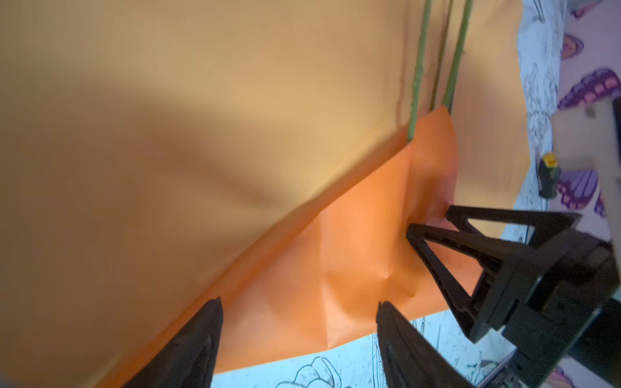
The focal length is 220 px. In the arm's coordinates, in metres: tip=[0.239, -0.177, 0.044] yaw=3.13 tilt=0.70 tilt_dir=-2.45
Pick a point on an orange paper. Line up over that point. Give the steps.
Orange paper: pixel (302, 288)
Where the gripper would land: (264, 285)
Offset right in the image ~ 0.025 m
Offset up in the image ~ -0.008 m
Image right, in the arm's axes = (cos(yaw), sin(yaw)) = (cos(3.13), sin(3.13)) = (-1.000, 0.012)
Image up, in the arm's axes = (-sin(yaw), cos(yaw)) = (-0.012, -1.000)
Move = offset right * image right + offset up * image up = 0.025 * (-1.000, 0.012) + (-0.008) * (-0.012, -1.000) = (-0.025, 0.008) m
Goal = tip + move = (0.239, -0.177) + (-0.025, 0.008) = (0.214, -0.169) m
Distance to move = sqrt((-0.025)**2 + 0.008**2) = 0.026 m
Already lined up (within 0.02 m)? 0.026 >= 0.02, so no
